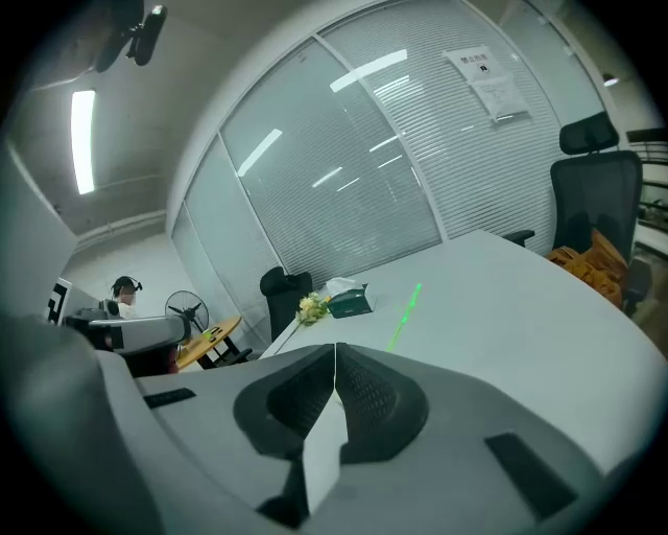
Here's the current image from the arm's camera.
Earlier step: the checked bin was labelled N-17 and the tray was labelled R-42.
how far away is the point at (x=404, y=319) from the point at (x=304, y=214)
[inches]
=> ~33.4 inches
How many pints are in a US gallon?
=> 8 pints
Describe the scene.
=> A gripper is over a white table in an office with glass partition walls and window blinds. A tissue box and some flowers sit on the table, with black office chairs around it. A person and a fan are in the background on the left.
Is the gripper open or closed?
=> Closed, or nearly so
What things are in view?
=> Table, tissue box, flowers, chairs, fan, person, gripper
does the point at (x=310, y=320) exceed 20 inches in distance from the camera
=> yes
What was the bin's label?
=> The bin was labelled N-17.
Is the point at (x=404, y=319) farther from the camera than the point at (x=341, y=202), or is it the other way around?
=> the point at (x=341, y=202)
